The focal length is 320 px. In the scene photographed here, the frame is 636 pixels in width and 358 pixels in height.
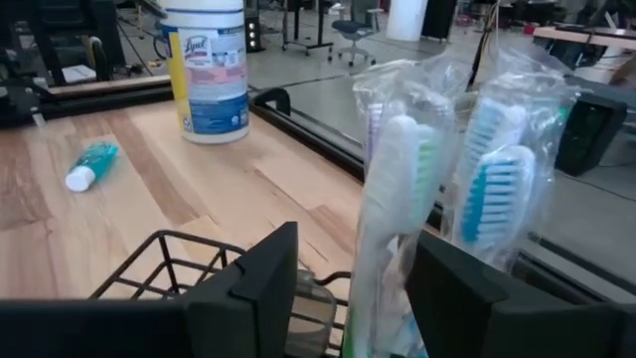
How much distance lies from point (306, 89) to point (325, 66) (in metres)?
1.03

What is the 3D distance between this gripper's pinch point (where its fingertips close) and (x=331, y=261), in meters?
0.20

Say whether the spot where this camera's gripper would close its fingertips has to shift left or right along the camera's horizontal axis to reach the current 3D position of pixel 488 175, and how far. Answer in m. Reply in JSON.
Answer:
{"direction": "right", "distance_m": 0.045}

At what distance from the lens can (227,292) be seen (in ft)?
0.20

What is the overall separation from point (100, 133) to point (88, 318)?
0.56 m

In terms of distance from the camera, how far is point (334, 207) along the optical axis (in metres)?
0.38

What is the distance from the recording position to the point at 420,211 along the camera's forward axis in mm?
90

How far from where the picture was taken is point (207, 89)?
0.44 m

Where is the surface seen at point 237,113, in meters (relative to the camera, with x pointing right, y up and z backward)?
(-0.121, 0.099, -0.480)

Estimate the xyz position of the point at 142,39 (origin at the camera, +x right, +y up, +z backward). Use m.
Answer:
(-2.445, 1.963, -4.465)

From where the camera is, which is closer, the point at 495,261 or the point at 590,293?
the point at 495,261

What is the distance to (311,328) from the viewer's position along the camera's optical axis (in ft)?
0.57

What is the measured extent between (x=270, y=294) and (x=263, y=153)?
41.6 cm

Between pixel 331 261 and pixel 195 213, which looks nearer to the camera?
pixel 331 261

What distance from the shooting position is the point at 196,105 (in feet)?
1.48

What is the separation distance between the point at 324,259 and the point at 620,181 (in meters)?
2.85

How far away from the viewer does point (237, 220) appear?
346 mm

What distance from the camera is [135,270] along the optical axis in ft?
0.92

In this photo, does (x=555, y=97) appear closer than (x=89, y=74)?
Yes

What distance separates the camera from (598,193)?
2084 millimetres

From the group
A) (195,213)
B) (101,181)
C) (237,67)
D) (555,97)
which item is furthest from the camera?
(237,67)

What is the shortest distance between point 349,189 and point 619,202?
8.001 ft

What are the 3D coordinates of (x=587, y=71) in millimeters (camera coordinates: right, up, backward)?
(2035, 826, -2422)

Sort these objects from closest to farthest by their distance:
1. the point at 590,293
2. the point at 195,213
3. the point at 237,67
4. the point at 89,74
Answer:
the point at 590,293 < the point at 195,213 < the point at 237,67 < the point at 89,74

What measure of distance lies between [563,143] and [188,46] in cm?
270.4

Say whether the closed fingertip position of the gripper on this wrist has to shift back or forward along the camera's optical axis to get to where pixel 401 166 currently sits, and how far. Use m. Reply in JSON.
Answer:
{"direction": "back", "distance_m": 0.022}

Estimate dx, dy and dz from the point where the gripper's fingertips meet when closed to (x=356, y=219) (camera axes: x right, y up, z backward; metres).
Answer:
(0.031, -0.024, -0.250)
